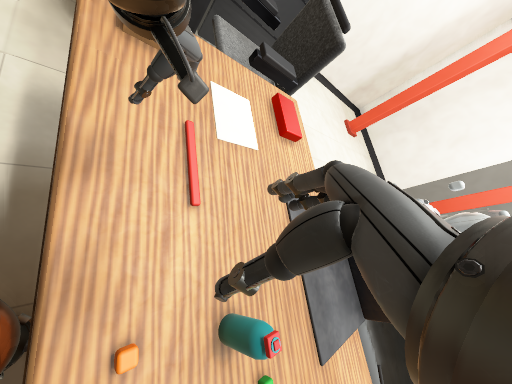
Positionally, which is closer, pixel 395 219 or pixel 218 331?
pixel 395 219

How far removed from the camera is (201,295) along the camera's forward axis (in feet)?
1.57

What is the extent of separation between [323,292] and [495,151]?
17.150ft

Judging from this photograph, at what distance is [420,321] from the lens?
4.2cm

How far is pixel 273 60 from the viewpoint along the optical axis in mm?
1066

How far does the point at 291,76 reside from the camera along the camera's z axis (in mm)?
1189

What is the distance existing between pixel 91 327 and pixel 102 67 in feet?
1.96

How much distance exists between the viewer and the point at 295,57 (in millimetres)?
1382

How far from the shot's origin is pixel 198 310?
464 mm

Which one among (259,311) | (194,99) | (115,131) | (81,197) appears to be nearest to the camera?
(194,99)

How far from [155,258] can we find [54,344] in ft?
0.61

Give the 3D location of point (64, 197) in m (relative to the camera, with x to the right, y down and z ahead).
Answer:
(-0.374, 0.011, 0.370)

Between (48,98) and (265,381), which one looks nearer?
(265,381)

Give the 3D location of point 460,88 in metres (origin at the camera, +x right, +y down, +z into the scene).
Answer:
(4.296, -2.174, 3.975)

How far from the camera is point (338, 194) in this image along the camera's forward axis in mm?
89

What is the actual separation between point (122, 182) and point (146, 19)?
15.13 inches

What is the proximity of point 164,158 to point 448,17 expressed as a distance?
5.49 meters

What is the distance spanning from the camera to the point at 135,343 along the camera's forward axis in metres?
0.37

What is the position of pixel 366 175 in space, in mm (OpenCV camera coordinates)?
(51, -8, 87)

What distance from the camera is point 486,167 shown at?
364.2 cm

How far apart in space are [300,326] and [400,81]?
6.16m

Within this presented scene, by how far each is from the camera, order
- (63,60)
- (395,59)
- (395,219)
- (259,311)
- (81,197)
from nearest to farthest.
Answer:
(395,219)
(81,197)
(259,311)
(63,60)
(395,59)

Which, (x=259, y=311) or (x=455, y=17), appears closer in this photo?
(x=259, y=311)
